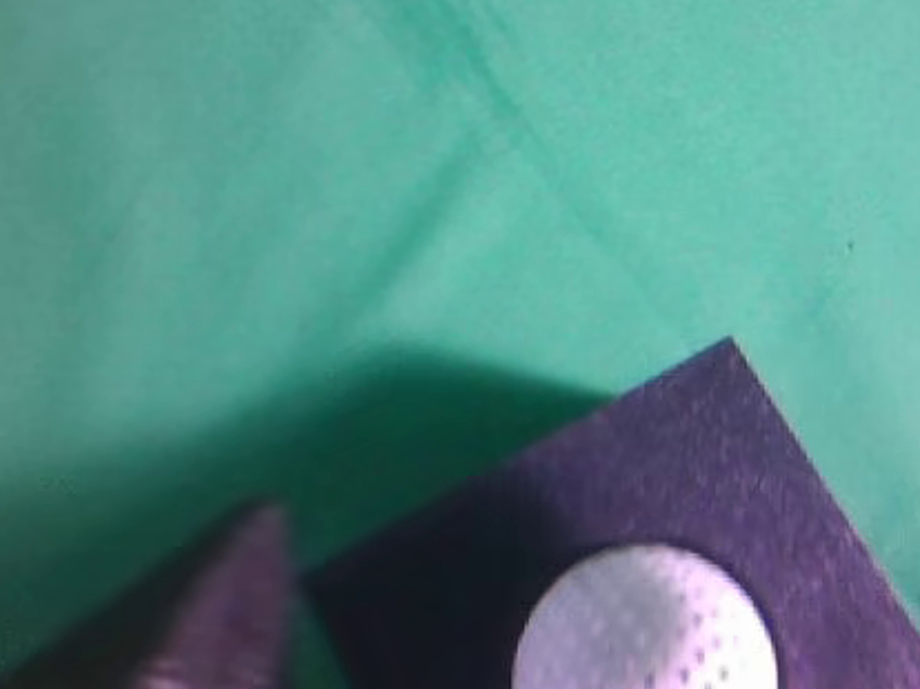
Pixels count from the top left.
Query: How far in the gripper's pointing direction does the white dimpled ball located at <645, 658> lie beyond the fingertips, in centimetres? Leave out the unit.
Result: 1.9
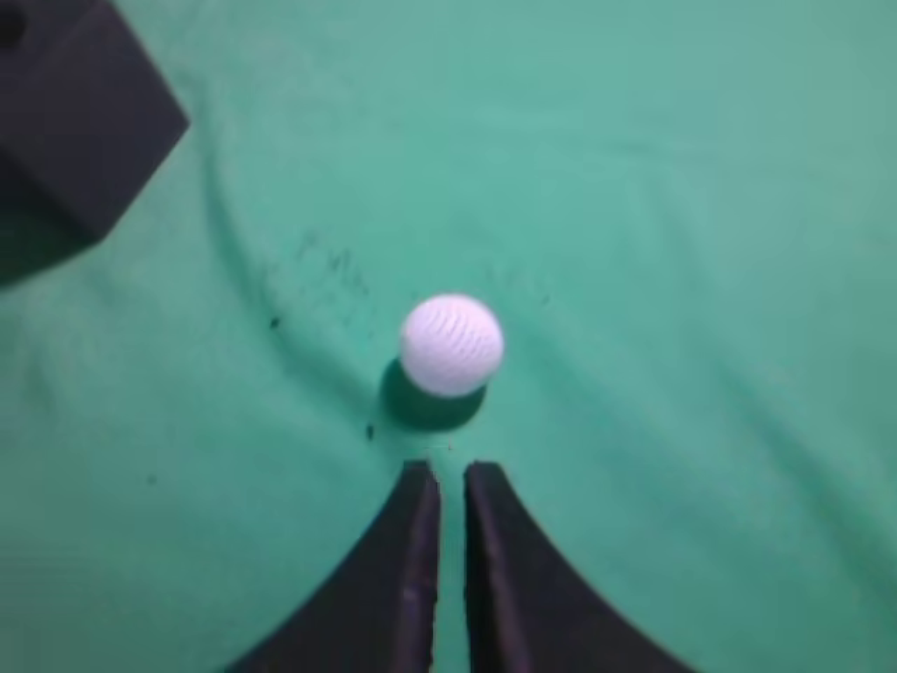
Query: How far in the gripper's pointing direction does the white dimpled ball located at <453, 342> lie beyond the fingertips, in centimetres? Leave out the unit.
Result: 11.9
